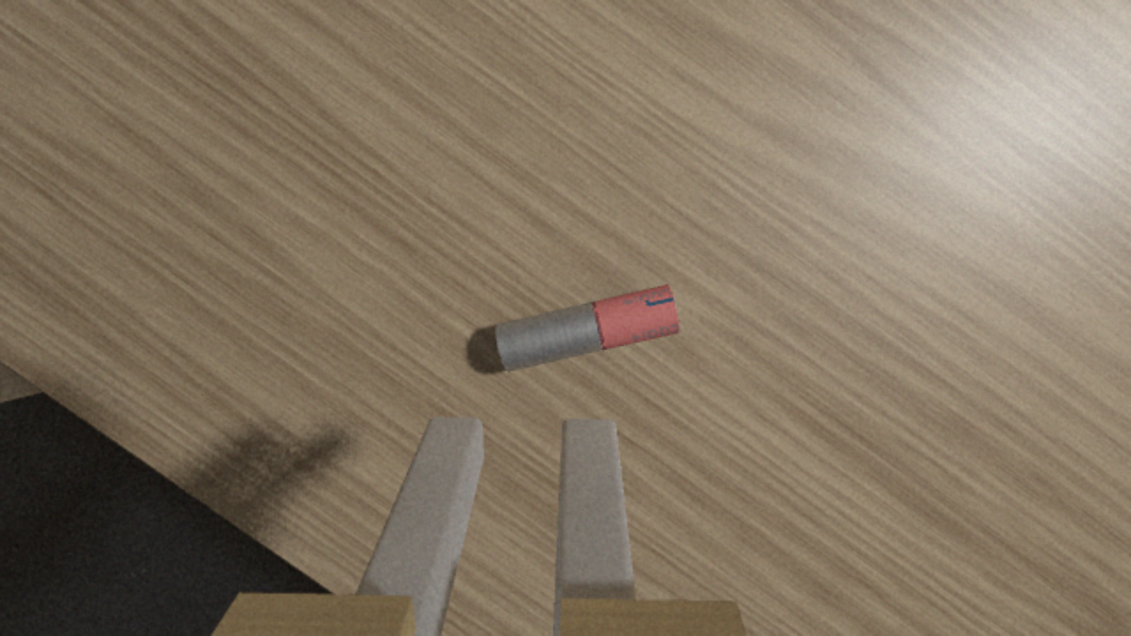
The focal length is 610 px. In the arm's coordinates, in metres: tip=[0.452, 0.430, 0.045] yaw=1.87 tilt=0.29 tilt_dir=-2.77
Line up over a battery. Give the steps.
Battery: pixel (587, 327)
Where the gripper would land: (550, 360)
Error right in the image: about 0.013 m
Error up in the image: about 0.013 m
Image right, in the arm's axes = (cos(yaw), sin(yaw)) = (cos(1.87), sin(1.87)) = (-0.295, 0.956)
Image up, in the arm's axes = (-sin(yaw), cos(yaw)) = (-0.956, -0.295)
Move = error right * image right + error up * image up = 0.013 * (-0.295, 0.956) + 0.013 * (-0.956, -0.295) = (-0.016, 0.009) m
Goal = tip + move = (0.452, 0.430) + (-0.016, 0.009) = (0.436, 0.439) m
Length of the move = sqrt((-0.016)^2 + 0.009^2) = 0.018 m
Lined up before moving (within 0.02 m)? 0.018 < 0.02, so yes
